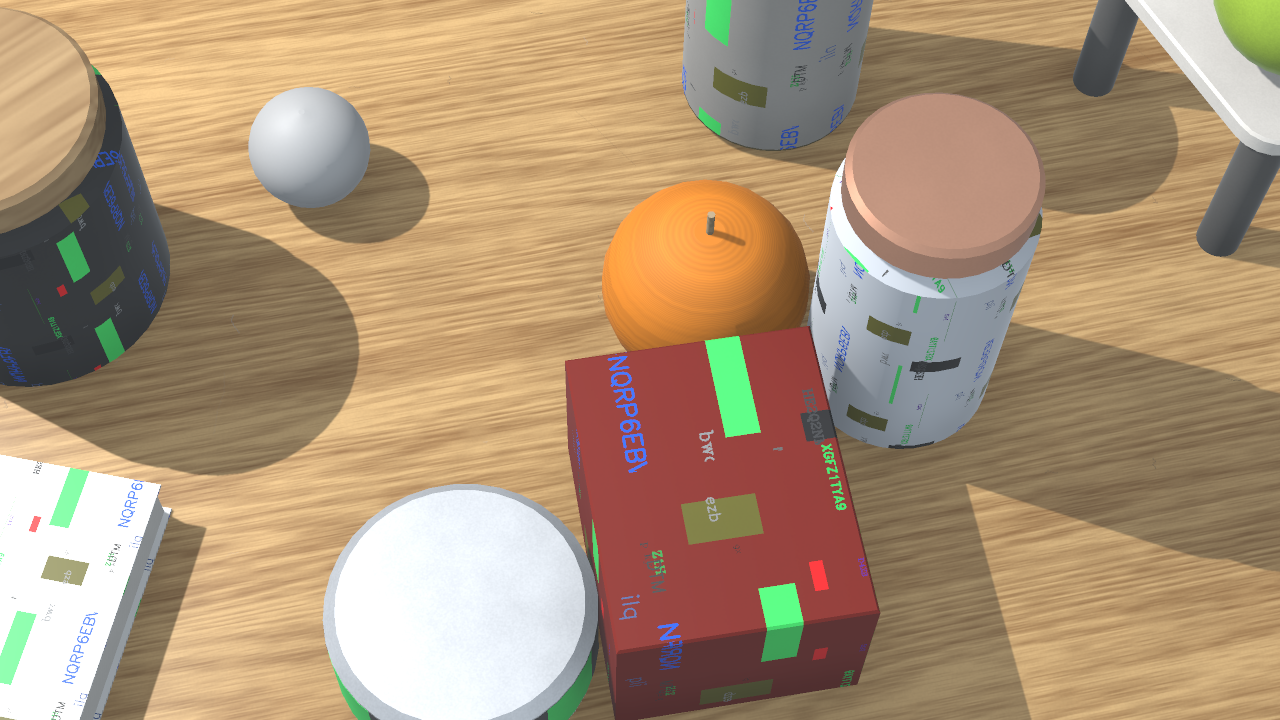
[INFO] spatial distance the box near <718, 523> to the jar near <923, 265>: 4 in
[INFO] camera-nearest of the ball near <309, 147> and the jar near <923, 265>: the jar
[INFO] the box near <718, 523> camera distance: 23 in
